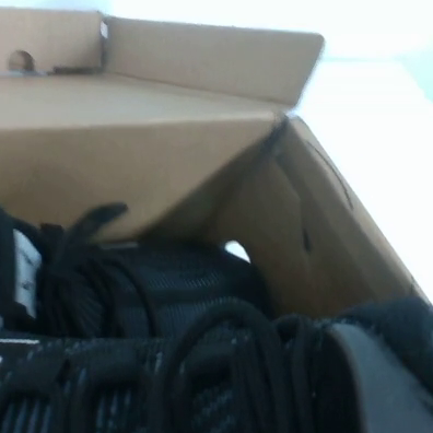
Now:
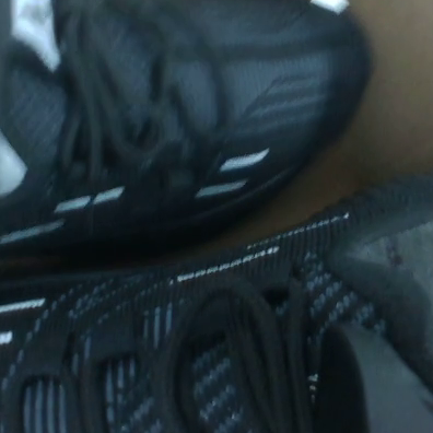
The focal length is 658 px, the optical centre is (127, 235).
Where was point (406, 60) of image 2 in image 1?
[293, 304]
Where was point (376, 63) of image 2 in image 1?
[272, 303]
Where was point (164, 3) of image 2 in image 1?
[113, 261]
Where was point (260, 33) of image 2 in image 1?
[184, 282]
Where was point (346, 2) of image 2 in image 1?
[247, 255]
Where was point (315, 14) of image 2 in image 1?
[224, 266]
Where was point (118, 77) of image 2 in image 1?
[81, 320]
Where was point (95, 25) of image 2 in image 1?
[66, 284]
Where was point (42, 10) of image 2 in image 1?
[31, 277]
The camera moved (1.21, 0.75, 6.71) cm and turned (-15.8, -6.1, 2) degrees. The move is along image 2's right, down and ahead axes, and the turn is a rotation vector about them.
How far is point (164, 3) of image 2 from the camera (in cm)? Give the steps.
Same point in image 1: (113, 261)
Lens distortion: small
Corrected for the turn = (113, 261) rotated by (15.8, 6.1, -2) degrees = (182, 75)
Parallax in y = 75 − 3 = 72 px
Pixels from centre = 75 − 235 = -160 px
Depth = (focal length × move down − pixels from centre × move ahead) / parallax = (658 × 0.75 − (-160) × 6.71) / 72 = (493.5 − (-1073.6)) / 72 = 1567.1 / 72 = 21.8 cm
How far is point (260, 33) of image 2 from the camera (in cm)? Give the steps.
Same point in image 1: (184, 282)
Lens distortion: small
Corrected for the turn = (184, 282) rotated by (15.8, 6.1, -2) degrees = (256, 94)
Parallax in y = 94 − 33 = 61 px
Pixels from centre = 94 − 235 = -141 px
Depth = (focal length × move down − pixels from centre × move ahead) / parallax = (658 × 0.75 − (-141) × 6.71) / 61 = (493.5 − (-946.11)) / 61 = 1439.61 / 61 = 23.6 cm
